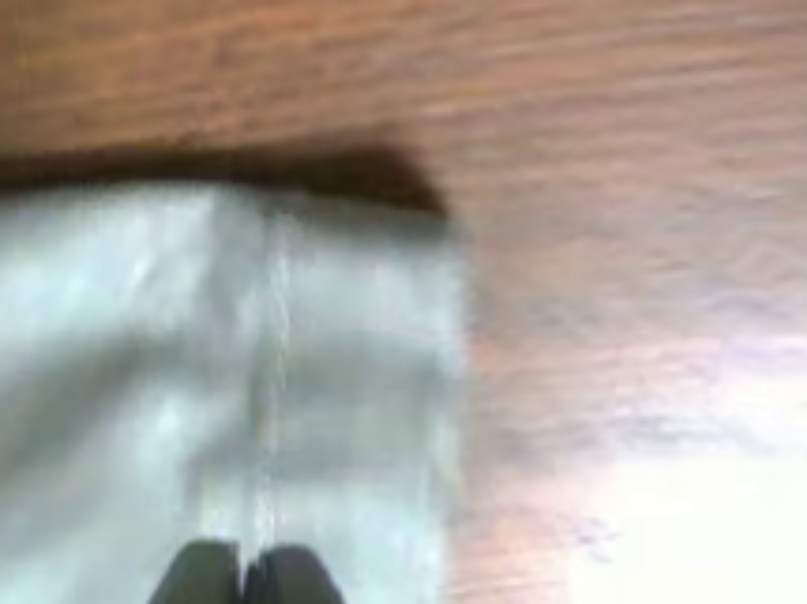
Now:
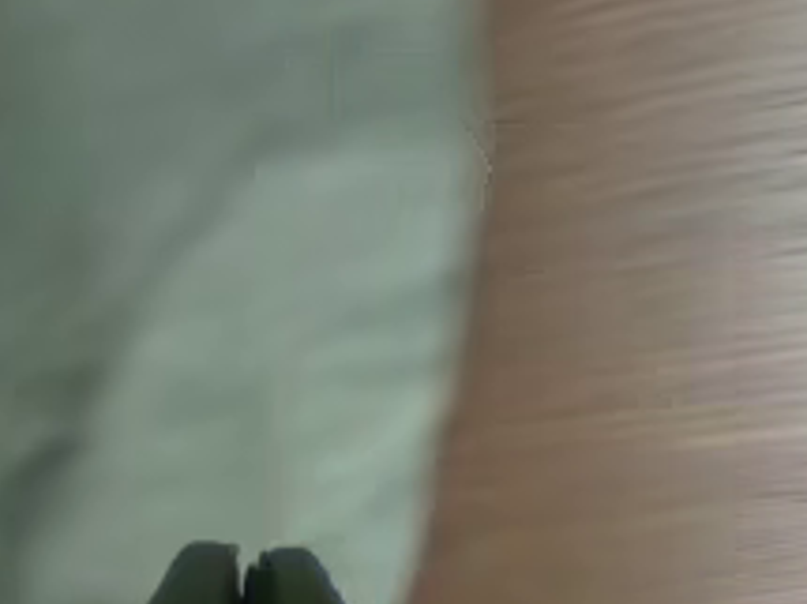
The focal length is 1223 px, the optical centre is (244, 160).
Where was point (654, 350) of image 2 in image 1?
out of view
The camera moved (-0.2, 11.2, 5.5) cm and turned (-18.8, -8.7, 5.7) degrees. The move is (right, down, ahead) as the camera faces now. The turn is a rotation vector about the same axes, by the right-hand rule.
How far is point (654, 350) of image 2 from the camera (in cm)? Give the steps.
Same point in image 1: out of view, so can't triangulate
Depth ≈ 17.8 cm
